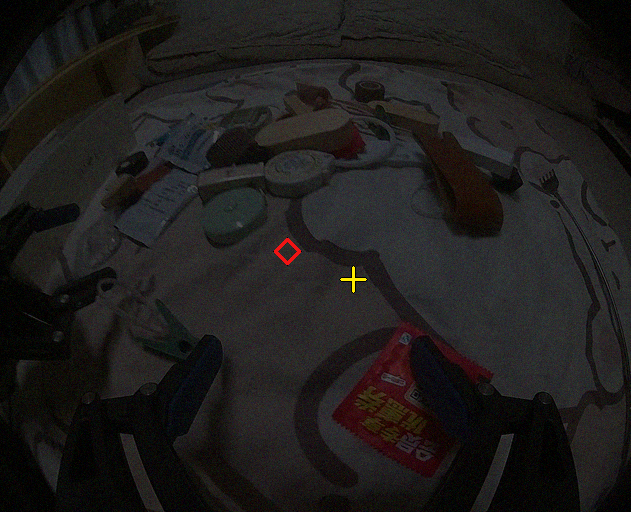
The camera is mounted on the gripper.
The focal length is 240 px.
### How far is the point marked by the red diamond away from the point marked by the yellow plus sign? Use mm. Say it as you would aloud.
Forty-four millimetres

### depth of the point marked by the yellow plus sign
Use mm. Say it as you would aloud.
One hundred thirty-six millimetres

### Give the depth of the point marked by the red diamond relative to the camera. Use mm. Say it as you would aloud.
One hundred forty-nine millimetres

